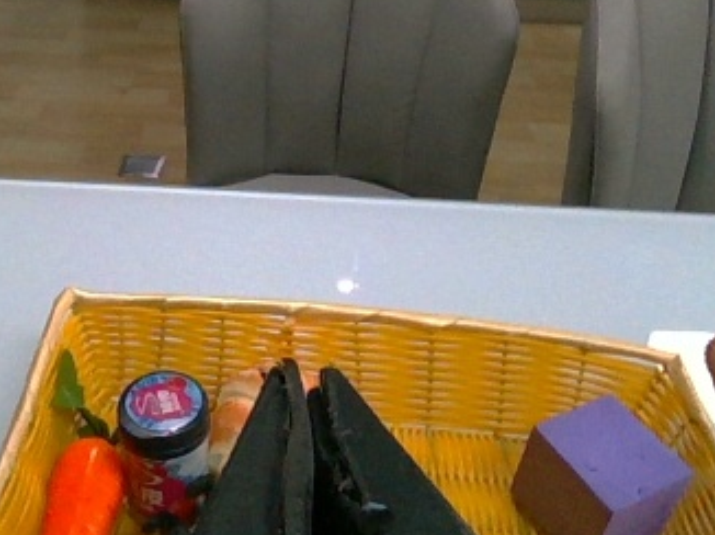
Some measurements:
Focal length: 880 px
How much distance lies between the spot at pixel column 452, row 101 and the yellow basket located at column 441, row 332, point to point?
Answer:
around 0.539 m
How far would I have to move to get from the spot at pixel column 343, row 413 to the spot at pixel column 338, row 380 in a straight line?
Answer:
around 0.009 m
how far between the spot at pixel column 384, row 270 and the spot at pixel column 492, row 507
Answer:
around 0.254 m
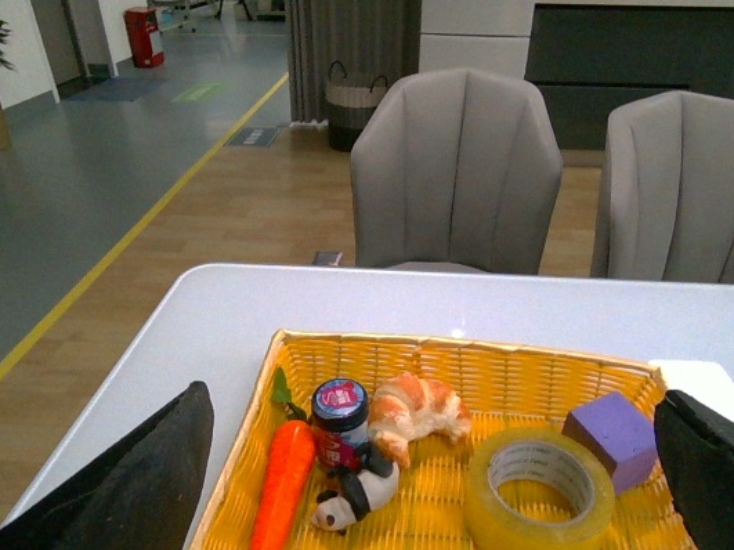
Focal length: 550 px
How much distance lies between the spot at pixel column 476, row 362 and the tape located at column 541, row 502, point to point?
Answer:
around 0.140 m
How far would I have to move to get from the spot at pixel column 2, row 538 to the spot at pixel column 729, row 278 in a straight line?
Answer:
around 1.187 m
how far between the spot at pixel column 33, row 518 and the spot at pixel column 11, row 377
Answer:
around 1.911 m
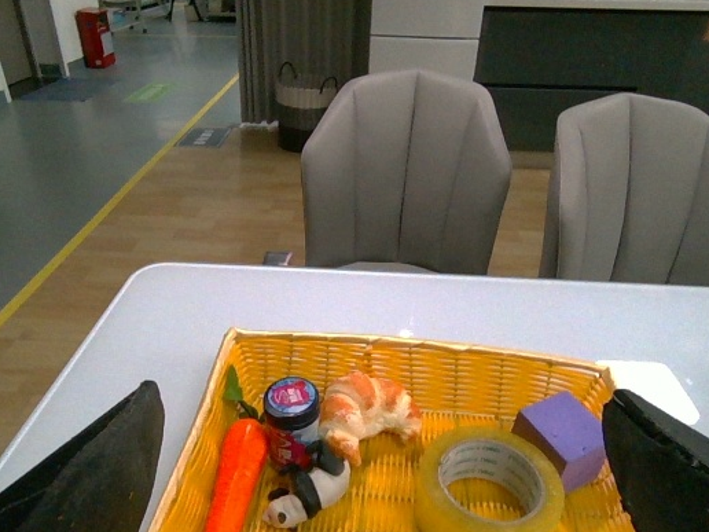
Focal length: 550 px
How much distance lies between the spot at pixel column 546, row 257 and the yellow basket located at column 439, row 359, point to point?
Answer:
around 0.566 m
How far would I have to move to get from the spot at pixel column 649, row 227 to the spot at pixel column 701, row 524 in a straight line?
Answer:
around 1.074 m
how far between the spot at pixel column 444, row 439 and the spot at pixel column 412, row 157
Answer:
around 0.697 m
